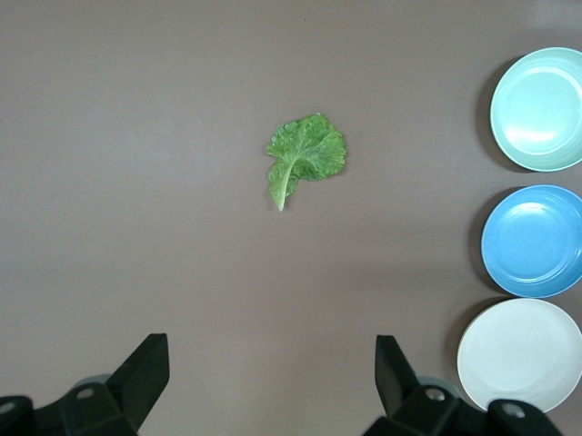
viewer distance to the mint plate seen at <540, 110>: 59 cm
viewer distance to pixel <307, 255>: 62 cm
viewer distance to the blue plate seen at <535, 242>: 61 cm
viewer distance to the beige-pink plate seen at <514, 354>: 64 cm
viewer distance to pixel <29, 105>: 59 cm
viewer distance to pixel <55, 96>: 59 cm
